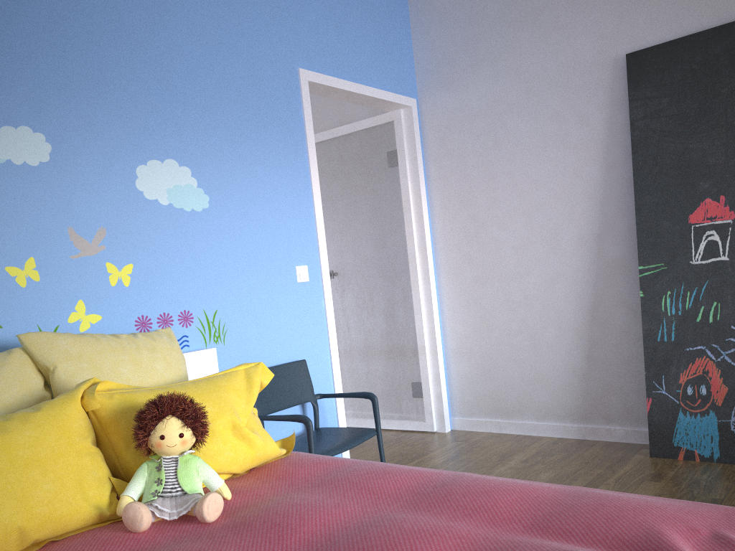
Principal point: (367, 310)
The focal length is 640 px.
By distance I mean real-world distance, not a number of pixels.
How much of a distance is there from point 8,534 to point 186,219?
1526 millimetres

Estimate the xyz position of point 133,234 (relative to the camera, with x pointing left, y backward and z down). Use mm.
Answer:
(913, -2475, -294)

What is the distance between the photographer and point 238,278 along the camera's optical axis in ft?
9.39

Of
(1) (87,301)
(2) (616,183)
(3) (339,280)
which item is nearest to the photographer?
(1) (87,301)

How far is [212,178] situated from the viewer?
2.78m

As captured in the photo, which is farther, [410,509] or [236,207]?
[236,207]

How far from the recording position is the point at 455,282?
13.2 ft

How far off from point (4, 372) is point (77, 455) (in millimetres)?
443

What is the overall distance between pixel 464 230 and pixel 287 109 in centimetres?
136

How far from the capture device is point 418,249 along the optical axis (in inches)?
159

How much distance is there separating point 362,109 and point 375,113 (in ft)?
0.39

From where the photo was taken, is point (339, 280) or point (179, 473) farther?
point (339, 280)

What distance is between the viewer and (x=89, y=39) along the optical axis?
2.38 m

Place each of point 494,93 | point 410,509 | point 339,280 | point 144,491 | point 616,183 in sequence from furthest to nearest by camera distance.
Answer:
point 339,280, point 494,93, point 616,183, point 144,491, point 410,509

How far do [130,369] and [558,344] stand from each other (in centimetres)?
243

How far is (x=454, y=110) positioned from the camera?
3.89 meters

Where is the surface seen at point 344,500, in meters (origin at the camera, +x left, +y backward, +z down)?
(0.06, -1.62, 0.48)

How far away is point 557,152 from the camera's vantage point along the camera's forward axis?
351cm

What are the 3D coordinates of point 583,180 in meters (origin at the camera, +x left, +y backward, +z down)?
(-1.17, -3.43, -0.70)

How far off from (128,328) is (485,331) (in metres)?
2.21

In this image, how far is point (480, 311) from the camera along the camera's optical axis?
12.9ft

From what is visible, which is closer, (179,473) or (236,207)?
(179,473)

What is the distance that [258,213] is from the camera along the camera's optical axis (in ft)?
9.75
